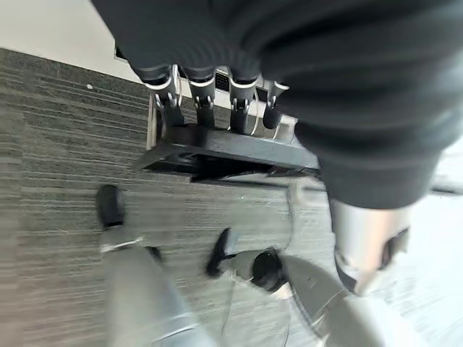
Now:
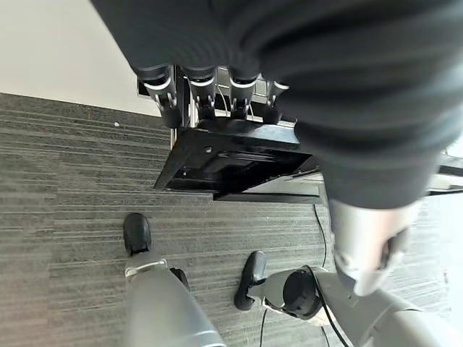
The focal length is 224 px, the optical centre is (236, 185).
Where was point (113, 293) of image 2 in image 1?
[85, 262]
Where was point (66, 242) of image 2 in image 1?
[34, 210]
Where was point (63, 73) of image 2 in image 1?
[29, 25]
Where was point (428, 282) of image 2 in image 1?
hidden
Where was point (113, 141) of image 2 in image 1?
[85, 105]
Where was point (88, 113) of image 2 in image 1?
[57, 71]
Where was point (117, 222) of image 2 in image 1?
[89, 193]
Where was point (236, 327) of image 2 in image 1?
[206, 293]
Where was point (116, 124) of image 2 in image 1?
[89, 86]
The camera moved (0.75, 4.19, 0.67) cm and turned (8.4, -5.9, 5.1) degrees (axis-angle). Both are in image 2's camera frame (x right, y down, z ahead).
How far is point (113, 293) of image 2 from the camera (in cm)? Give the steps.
Same point in image 1: (85, 262)
Lens distortion: small
Corrected for the turn = (85, 262) rotated by (-8.4, 5.9, -5.1) degrees = (117, 307)
Disparity in y = 307 - 293 = 14 px
Pixels from centre = 307 - 185 = 122 px
Depth = (focal length × move down - pixels from centre × move ahead) / disparity = (224 × 4.19 - 122 × 0.67) / 14 = (938.56 - 81.74) / 14 = 856.82 / 14 = 61.2 cm
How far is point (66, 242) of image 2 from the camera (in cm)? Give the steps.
Same point in image 1: (34, 210)
Lens distortion: small
Corrected for the turn = (34, 210) rotated by (-8.4, 5.9, -5.1) degrees = (71, 257)
Disparity in y = 257 - 242 = 15 px
Pixels from centre = 257 - 185 = 72 px
Depth = (focal length × move down - pixels from centre × move ahead) / disparity = (224 × 4.19 - 72 × 0.67) / 15 = (938.56 - 48.24) / 15 = 890.32 / 15 = 59.4 cm
